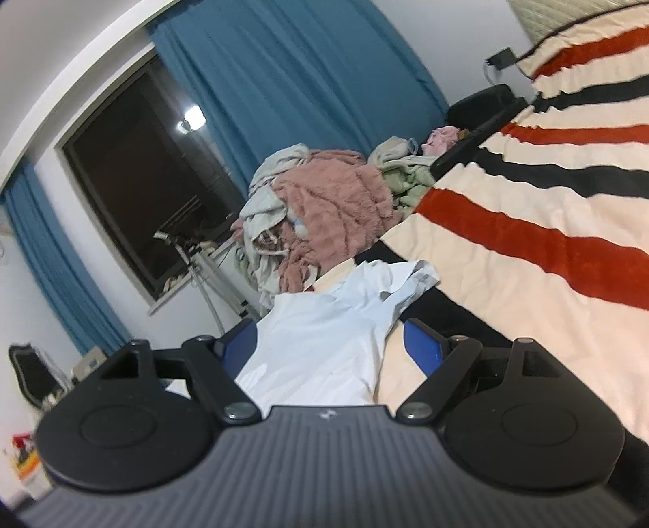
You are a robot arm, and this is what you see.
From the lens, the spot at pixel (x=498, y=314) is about 32.8 centimeters away.
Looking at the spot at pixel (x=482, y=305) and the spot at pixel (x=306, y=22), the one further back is the spot at pixel (x=306, y=22).
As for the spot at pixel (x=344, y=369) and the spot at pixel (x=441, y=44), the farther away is the spot at pixel (x=441, y=44).
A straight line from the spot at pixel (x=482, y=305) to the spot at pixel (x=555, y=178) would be 33.2 centimeters long.
